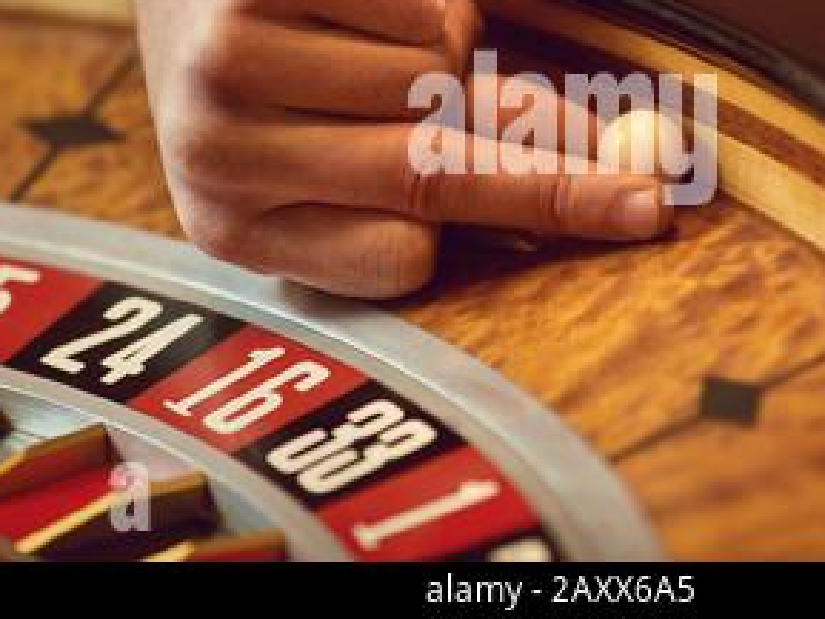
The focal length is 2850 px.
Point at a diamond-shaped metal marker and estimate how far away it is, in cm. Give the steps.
Pixel: (69, 129)
Edge pixels: (24, 126), (118, 135)
Size in the image = sqrt((118 - 24)^2 + (135 - 126)^2) = 94 px
True size: about 2.2 cm
Depth = focal length * true size / size in the image = 2850 * 2.2 / 94 = 66.7 cm
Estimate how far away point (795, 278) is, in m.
0.562
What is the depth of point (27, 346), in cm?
58.4
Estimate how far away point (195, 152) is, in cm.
57.3
